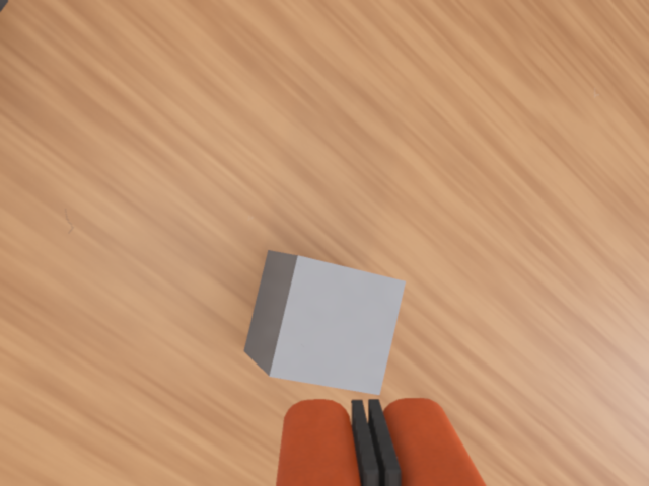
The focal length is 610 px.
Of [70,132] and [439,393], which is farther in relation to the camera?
[439,393]

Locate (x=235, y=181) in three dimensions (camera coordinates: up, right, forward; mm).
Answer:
(30, -43, 298)

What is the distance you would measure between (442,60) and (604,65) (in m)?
0.111

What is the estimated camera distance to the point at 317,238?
313 millimetres

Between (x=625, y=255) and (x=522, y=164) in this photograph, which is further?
(x=625, y=255)

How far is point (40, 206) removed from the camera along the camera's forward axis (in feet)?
0.886

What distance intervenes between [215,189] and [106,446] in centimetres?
12.9

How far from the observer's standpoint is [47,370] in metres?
0.273

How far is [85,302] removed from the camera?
0.278m

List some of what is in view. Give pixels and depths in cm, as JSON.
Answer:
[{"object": "cube", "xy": [323, 323], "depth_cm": 26.1}]

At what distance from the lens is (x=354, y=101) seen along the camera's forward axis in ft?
1.041

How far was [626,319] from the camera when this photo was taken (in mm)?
382

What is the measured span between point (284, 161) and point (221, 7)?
0.079 m

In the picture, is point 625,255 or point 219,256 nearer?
point 219,256

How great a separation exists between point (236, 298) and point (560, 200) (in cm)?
19.9

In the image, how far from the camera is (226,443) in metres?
0.301

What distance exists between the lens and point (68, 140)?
10.75 inches

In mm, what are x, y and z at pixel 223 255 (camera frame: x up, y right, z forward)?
(-6, -49, 298)
